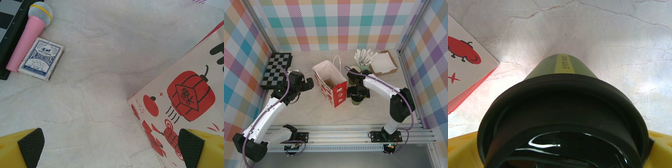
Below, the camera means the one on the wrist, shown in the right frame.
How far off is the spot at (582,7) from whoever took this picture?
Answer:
13.8 cm
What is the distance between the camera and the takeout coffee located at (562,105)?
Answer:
5.5 cm
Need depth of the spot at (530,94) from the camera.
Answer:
6.1 cm
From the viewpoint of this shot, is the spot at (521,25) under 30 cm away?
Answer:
yes
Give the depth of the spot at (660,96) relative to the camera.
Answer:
18.1 cm
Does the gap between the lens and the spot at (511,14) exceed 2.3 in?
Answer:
yes
